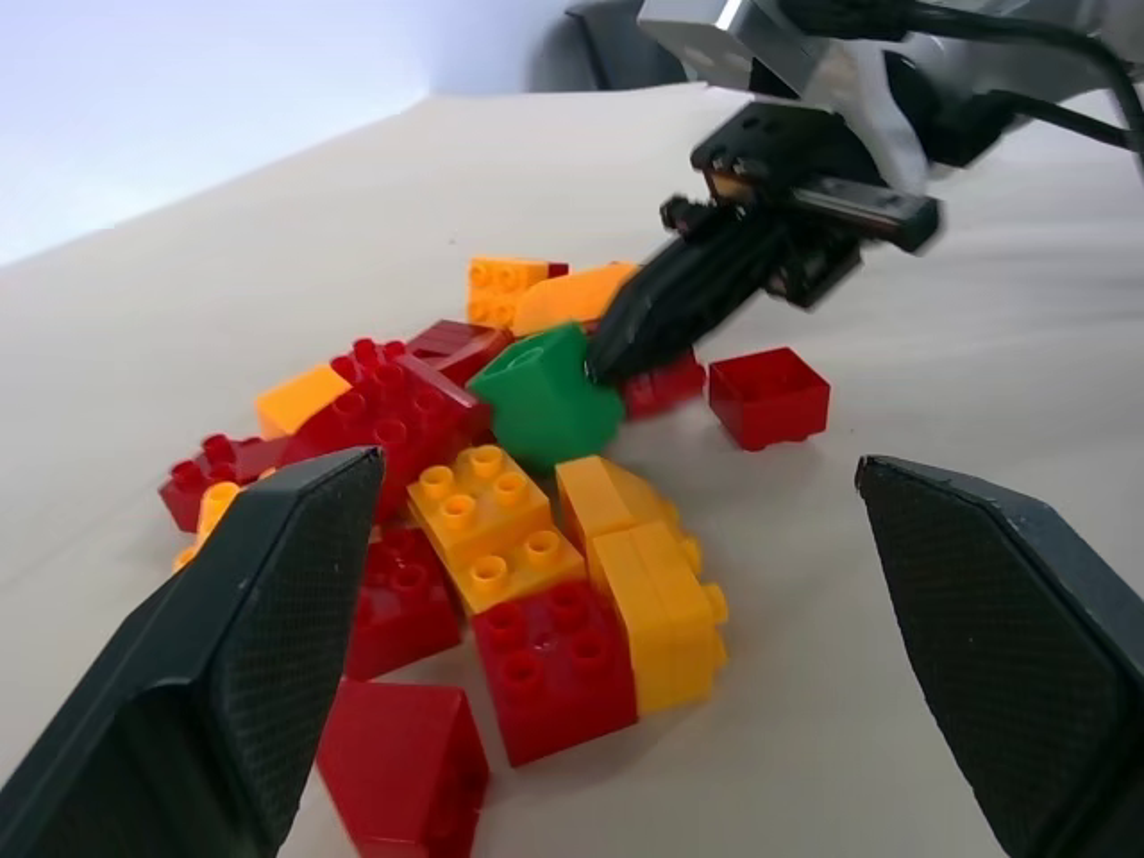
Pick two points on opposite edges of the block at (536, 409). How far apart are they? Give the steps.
Physical span ≈ 3.5 cm
Endpoints: (495, 433), (589, 379)
Span in the image = √((589 - 495)² + (433 - 379)²) = 108 px
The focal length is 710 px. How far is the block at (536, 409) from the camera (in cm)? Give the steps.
Distance = focal length × physical span / span in the image = 710 × 3.5 / 108 = 23.0 cm
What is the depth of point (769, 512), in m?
0.222
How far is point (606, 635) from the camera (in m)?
0.158
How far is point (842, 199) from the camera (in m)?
0.193
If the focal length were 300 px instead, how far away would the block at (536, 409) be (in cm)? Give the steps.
Distance = focal length × physical span / span in the image = 300 × 3.5 / 108 = 9.7 cm
